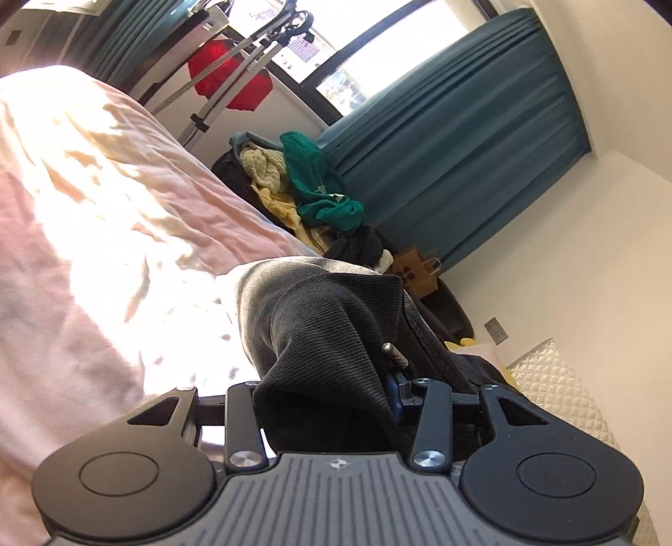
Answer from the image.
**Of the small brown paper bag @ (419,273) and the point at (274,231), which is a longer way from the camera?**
the small brown paper bag @ (419,273)

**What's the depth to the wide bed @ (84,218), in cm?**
26.9 cm

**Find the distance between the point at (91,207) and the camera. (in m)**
0.285 m

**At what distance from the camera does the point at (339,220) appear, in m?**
1.377 m

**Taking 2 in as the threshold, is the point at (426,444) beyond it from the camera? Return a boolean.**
true

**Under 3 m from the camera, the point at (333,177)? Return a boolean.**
true

